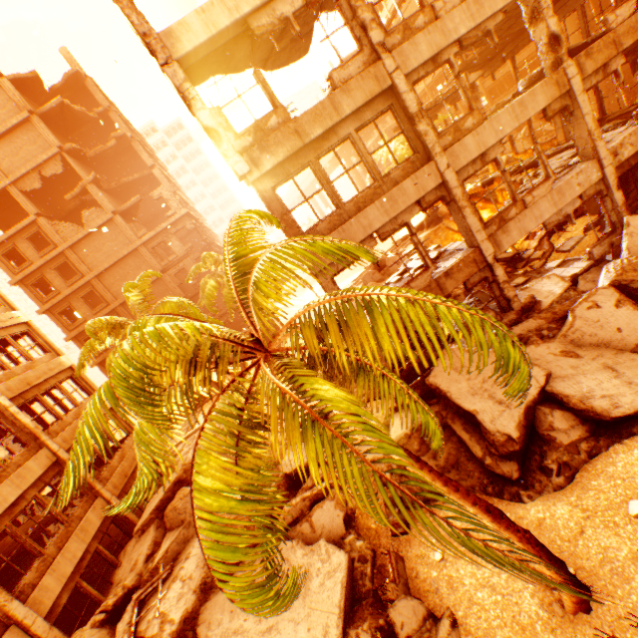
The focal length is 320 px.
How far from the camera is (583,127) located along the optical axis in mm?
10180

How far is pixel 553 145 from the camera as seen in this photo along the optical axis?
16719 millimetres

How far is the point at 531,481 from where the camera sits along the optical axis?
743 centimetres

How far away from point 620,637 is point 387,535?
197 inches

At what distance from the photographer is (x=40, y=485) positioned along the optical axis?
11766 millimetres

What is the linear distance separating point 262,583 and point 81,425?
2823mm

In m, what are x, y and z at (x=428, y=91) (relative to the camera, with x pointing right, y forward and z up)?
(17.98, 52.53, 37.51)

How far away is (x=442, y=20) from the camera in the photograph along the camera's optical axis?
8.82 meters

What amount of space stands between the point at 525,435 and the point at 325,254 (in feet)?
24.4

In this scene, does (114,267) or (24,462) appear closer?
(24,462)

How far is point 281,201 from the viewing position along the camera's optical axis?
8945 millimetres

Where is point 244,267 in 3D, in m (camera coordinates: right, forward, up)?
(-1.22, 5.23, 0.84)

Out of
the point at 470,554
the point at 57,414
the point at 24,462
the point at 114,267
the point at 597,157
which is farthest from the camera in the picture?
the point at 114,267

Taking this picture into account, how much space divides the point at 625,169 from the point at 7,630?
76.1 feet

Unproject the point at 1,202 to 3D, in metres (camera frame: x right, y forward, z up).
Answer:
(-27.29, 27.42, 9.98)

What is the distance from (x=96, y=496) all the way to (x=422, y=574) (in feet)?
43.6

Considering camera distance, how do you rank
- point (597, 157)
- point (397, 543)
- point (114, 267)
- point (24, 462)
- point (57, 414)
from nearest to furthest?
point (397, 543) < point (597, 157) < point (24, 462) < point (57, 414) < point (114, 267)

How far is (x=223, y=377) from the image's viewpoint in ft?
14.0

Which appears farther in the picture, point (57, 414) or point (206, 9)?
point (57, 414)

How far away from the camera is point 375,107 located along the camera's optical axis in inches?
353

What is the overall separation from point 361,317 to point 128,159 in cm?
4044

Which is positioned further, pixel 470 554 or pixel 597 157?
pixel 597 157

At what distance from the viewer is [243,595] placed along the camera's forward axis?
11.3 feet
